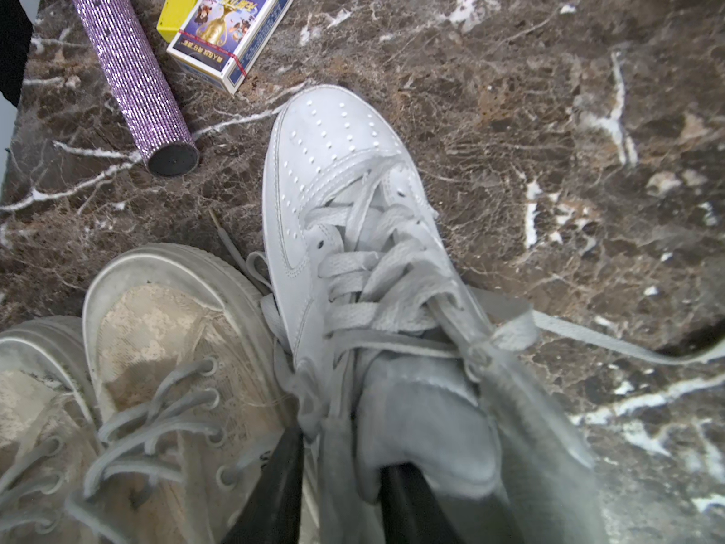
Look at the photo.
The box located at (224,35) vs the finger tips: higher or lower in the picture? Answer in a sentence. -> The box located at (224,35) is higher in the picture.
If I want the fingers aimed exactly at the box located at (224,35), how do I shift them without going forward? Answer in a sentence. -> The move is 8.3cm left and 12.7cm up.
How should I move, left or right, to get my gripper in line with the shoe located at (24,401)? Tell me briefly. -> Left, that's it.
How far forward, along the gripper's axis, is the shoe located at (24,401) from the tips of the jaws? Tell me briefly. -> 5.6cm more.
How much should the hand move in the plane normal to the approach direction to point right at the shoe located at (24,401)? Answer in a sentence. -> It's 17.2cm left and 5.2cm down.
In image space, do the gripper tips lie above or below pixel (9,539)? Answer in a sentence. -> In the picture, the gripper tips are above pixel (9,539).
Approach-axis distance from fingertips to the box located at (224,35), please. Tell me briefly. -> 21.4cm more.
